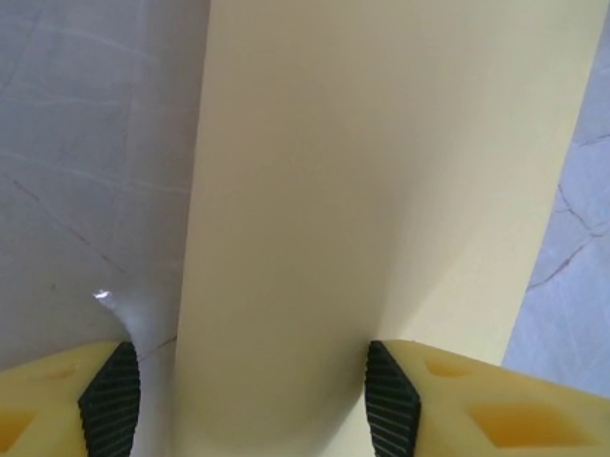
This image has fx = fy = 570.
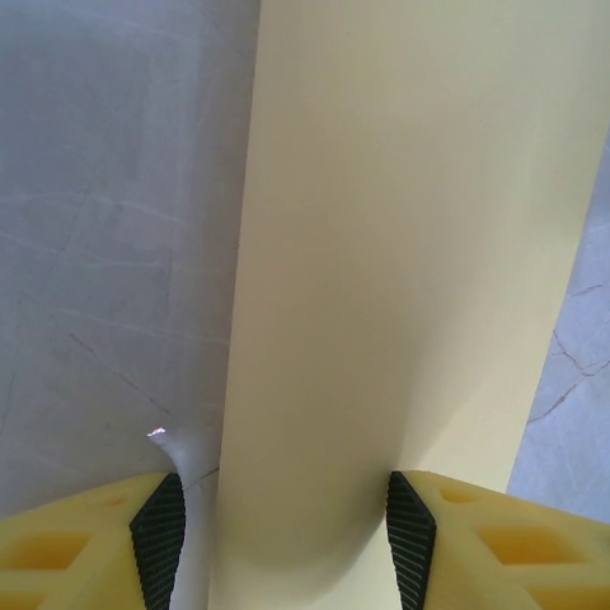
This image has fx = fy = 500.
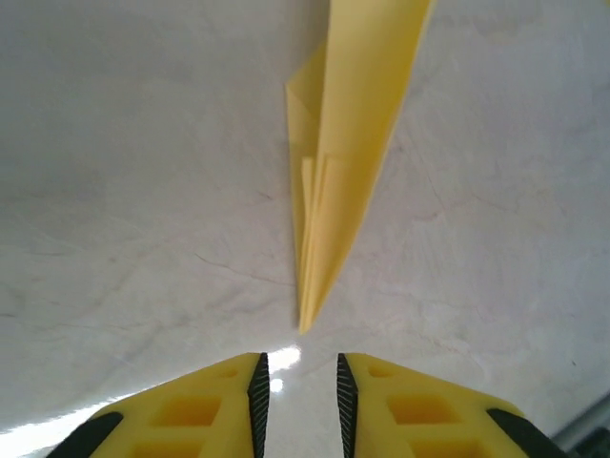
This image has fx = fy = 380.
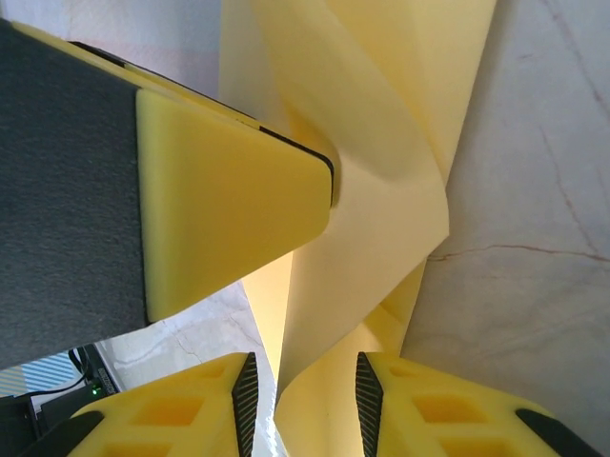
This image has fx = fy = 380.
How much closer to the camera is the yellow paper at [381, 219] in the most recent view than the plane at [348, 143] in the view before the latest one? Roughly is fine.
12 centimeters
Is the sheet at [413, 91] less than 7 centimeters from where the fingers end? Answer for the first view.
yes
